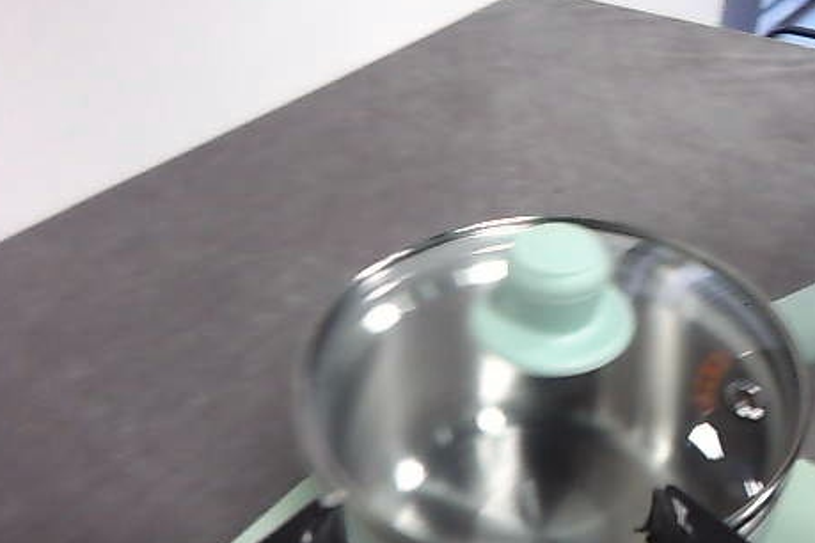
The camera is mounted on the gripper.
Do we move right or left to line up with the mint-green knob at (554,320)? right
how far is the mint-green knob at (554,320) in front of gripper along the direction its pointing 10.5 centimetres
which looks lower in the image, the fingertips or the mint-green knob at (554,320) the fingertips
